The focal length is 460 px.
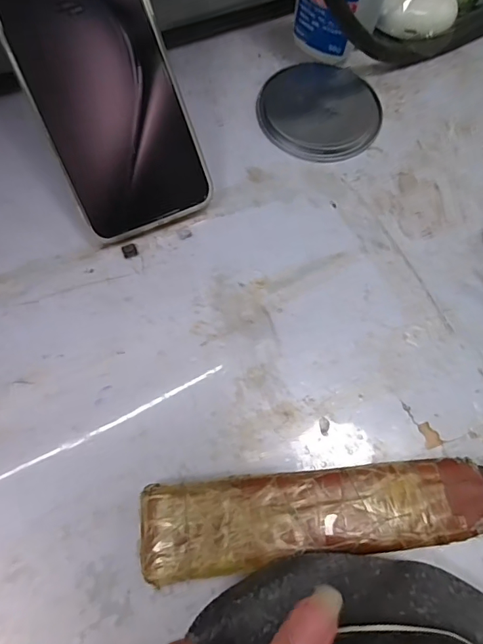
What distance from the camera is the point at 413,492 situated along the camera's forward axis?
21.0cm

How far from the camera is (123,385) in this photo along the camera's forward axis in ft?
0.78

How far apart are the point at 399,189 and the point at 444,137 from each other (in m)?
0.06

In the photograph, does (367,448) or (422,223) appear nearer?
(367,448)

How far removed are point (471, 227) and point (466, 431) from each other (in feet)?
0.41

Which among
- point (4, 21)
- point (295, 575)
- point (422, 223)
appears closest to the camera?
point (295, 575)

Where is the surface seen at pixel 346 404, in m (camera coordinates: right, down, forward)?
(0.054, 0.043, 0.239)

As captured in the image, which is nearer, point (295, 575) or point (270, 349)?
point (295, 575)

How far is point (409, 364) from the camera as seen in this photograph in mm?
249

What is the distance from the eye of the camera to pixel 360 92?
1.023 ft

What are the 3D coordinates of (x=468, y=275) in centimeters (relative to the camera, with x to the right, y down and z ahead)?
(13.3, -2.7, 27.1)

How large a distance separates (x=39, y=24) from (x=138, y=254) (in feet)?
0.40

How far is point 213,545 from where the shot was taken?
0.654 feet

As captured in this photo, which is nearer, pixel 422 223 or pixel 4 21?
pixel 4 21

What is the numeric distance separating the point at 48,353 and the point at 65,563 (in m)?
0.10

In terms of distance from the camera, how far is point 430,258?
272 millimetres

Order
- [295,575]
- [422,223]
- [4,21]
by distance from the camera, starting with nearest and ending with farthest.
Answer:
1. [295,575]
2. [4,21]
3. [422,223]

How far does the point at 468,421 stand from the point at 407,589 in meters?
0.09

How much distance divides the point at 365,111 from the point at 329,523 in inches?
10.04

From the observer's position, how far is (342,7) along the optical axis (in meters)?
0.28

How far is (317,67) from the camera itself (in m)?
0.32

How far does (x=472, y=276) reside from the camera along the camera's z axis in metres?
0.27

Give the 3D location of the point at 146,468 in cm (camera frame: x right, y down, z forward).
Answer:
(-4.7, 7.2, 22.8)
